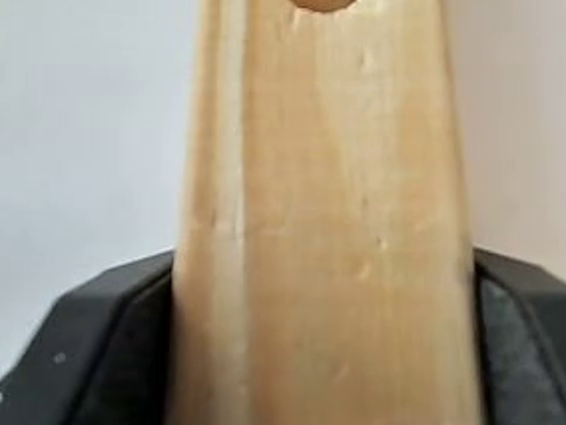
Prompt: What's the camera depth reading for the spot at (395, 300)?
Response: Estimated at 0.076 m.

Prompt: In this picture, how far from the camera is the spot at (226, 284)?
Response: I'd estimate 0.079 m.

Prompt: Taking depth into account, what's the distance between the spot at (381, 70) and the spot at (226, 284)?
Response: Around 0.039 m.

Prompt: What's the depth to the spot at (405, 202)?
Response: Close to 0.081 m.

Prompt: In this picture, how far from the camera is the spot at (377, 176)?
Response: Depth: 0.083 m.

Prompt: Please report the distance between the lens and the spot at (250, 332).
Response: Maybe 0.076 m.

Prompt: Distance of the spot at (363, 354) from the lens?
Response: It's roughly 0.073 m from the lens.

